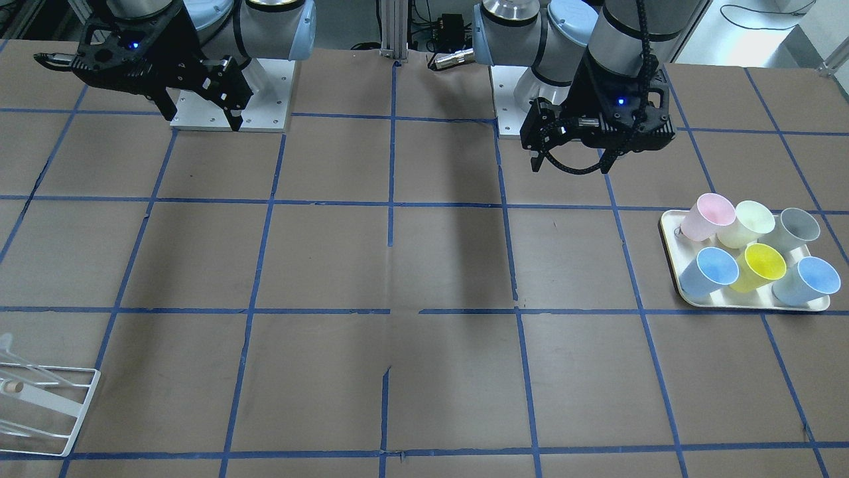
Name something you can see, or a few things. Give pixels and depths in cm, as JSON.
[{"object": "white wire cup rack", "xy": [42, 409], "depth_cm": 73.5}, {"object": "yellow plastic cup", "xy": [759, 264], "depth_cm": 89.0}]
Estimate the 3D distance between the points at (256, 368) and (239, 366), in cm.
2.8
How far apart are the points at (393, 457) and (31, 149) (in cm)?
99.9
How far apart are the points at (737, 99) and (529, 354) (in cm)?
89.3
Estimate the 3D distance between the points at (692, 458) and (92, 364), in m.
1.003
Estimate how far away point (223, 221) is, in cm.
93.1
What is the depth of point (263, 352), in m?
0.802
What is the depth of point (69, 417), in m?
0.731
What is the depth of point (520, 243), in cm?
94.0
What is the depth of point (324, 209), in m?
0.956
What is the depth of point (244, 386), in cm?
77.2
